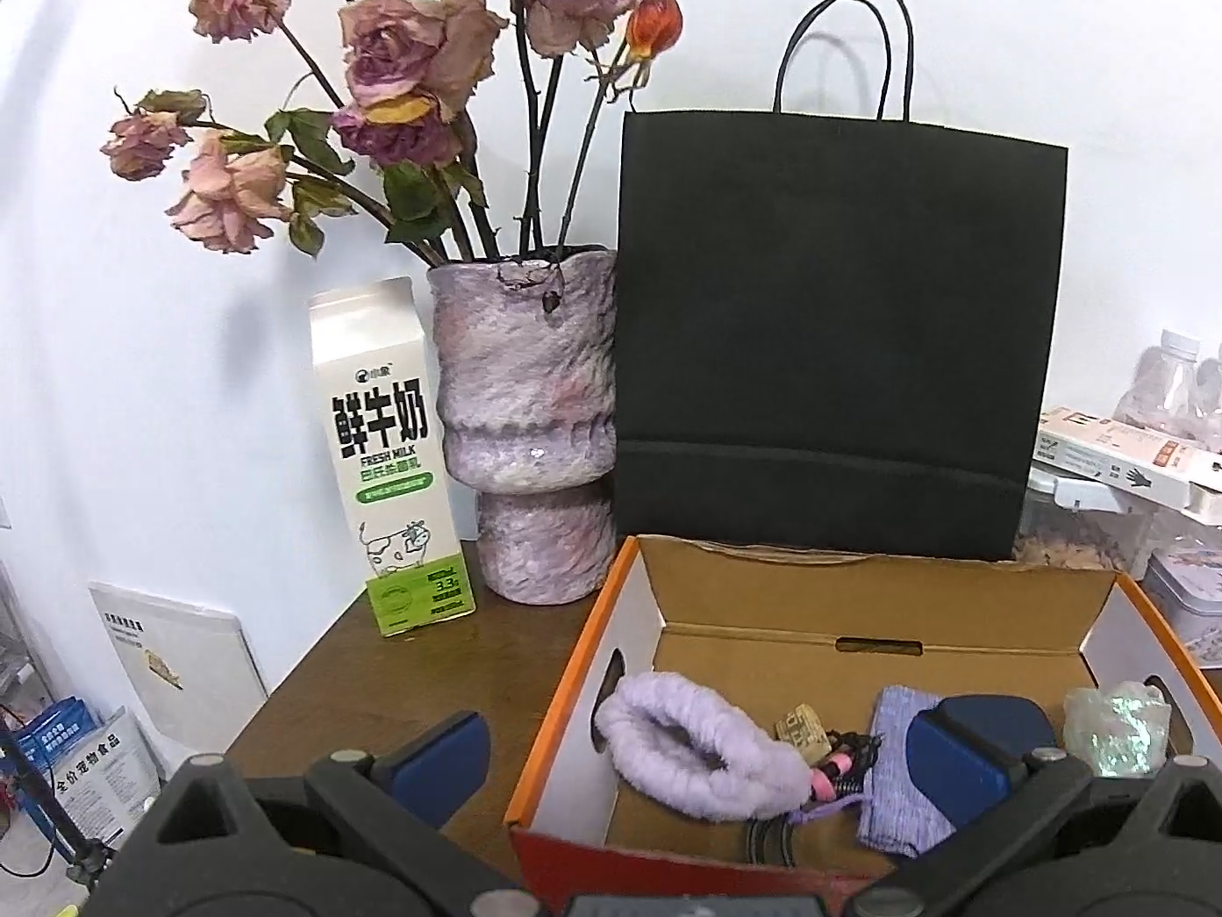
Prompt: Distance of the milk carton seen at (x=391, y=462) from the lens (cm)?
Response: It's roughly 36.8 cm from the lens.

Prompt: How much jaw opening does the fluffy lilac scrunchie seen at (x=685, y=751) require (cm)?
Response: I'd estimate 5.2 cm.

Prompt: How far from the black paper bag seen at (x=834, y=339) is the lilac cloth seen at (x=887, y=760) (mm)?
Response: I get 224 mm.

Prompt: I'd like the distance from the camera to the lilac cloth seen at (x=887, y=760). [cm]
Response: Its depth is about 30.1 cm.

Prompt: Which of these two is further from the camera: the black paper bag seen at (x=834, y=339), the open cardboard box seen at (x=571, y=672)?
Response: The black paper bag is further.

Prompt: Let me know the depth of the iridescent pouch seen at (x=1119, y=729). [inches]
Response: Somewhere near 10.5 in.

